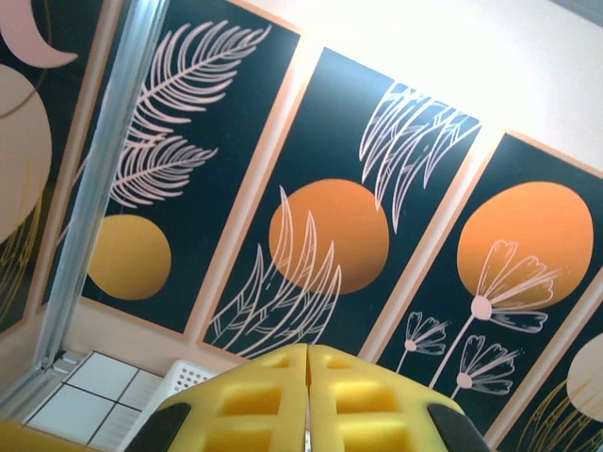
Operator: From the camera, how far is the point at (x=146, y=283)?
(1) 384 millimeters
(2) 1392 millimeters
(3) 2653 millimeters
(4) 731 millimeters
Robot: (4) 731 millimeters
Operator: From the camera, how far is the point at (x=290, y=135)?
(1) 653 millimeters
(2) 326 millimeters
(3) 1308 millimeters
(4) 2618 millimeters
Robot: (1) 653 millimeters
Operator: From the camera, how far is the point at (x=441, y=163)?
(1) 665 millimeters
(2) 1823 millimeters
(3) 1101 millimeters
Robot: (1) 665 millimeters
